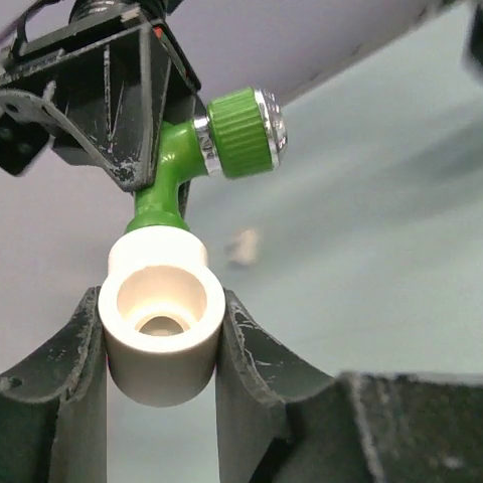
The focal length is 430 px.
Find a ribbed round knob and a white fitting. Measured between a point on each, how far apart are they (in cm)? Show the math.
Ribbed round knob: pixel (245, 115), depth ≈ 18.2 cm
White fitting: pixel (161, 297), depth ≈ 12.9 cm
Offset in the image plane ≈ 7.7 cm
Depth offset = 18.2 − 12.9 = 5.3 cm
Straight-line distance = √(offset in the image plane² + depth offset²) = √(7.7² + 5.3²) = 9.3 cm
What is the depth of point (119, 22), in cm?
21.1
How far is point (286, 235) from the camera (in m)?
0.675
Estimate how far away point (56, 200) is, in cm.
91.7
